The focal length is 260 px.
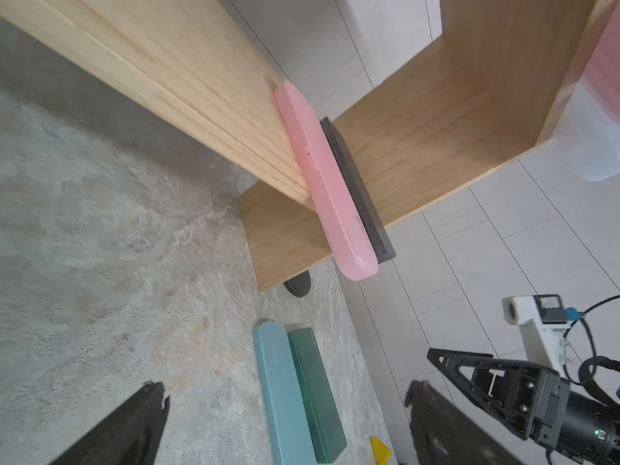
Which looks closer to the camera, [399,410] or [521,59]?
[521,59]

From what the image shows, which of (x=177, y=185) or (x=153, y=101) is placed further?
(x=177, y=185)

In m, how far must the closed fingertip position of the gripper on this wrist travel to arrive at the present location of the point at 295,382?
0.359

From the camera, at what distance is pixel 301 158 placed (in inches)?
10.45

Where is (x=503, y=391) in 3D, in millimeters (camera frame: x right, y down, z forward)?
(203, 158, 287)

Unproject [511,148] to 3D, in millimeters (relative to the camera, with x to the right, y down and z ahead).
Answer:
(224, -88, 317)

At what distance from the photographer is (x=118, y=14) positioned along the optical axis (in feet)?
0.394

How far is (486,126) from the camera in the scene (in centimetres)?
33.1

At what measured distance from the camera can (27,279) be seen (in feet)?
0.646

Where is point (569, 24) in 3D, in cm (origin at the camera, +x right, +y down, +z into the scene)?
(16.4, -12.4, 18.7)

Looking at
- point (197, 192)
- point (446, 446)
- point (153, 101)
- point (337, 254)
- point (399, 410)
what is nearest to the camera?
point (446, 446)

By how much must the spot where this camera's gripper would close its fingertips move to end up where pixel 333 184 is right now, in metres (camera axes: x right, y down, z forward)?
(0.030, -0.099, 0.173)

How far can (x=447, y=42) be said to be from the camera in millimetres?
364

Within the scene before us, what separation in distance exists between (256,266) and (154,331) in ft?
0.707

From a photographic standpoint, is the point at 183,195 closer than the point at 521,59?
No

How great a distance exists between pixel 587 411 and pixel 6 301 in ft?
1.764

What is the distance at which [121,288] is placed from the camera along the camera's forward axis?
258 mm

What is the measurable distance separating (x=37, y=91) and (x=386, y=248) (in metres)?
0.433

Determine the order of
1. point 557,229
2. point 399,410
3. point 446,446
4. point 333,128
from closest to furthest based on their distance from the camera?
1. point 446,446
2. point 333,128
3. point 557,229
4. point 399,410

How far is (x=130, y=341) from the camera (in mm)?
243

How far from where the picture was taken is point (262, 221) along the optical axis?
0.477 metres

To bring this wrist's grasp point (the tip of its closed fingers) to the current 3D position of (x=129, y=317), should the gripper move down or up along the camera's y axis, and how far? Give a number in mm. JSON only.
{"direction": "down", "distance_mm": 28}

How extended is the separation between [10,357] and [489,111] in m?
0.509

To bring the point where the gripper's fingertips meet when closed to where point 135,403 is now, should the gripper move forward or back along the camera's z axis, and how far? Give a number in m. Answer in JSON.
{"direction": "back", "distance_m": 0.019}

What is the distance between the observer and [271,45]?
0.476 m

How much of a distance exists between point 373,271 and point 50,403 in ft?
0.922

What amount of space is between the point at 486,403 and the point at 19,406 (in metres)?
0.419
